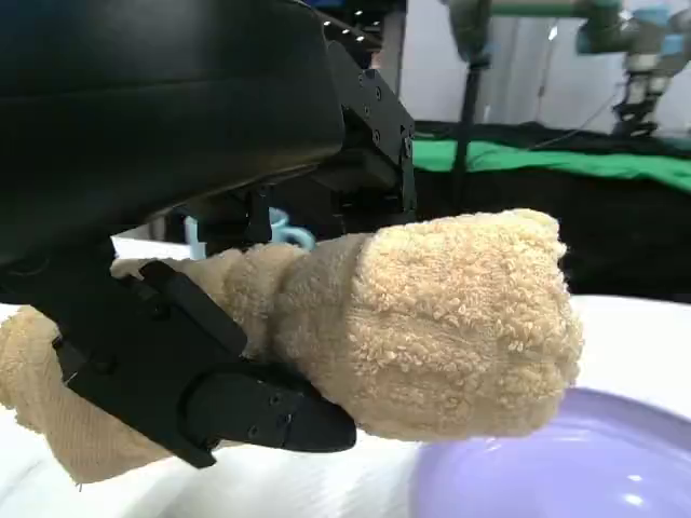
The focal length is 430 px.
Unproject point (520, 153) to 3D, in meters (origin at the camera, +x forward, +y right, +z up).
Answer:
(0.786, 0.315, 0.199)

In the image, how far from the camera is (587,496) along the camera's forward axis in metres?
0.218

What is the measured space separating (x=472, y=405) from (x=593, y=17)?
44.92 inches

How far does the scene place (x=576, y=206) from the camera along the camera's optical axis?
0.708 m

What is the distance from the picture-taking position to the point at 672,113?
1376mm

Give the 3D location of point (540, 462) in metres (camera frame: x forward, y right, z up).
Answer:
(0.239, 0.107, -0.115)

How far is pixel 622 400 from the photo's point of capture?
25.2 centimetres

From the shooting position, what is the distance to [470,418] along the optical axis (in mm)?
104

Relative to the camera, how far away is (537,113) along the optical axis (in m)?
1.688

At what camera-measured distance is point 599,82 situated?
156.6 cm

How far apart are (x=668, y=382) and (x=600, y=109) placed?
5.237 ft

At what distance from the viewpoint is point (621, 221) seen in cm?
68.8

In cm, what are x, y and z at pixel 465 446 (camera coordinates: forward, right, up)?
(25.0, 6.8, -11.0)

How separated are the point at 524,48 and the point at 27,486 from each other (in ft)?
6.201

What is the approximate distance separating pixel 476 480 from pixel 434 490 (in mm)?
26

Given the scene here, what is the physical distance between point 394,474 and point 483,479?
1.88 inches

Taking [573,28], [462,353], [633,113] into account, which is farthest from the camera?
[573,28]

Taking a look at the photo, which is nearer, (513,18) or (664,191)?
(664,191)

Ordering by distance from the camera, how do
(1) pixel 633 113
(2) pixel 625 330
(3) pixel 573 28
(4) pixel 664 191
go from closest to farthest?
(2) pixel 625 330
(4) pixel 664 191
(1) pixel 633 113
(3) pixel 573 28

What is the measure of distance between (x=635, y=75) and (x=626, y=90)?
36mm

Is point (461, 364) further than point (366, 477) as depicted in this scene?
No

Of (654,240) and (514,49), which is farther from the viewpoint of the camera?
(514,49)

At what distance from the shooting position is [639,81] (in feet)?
3.174
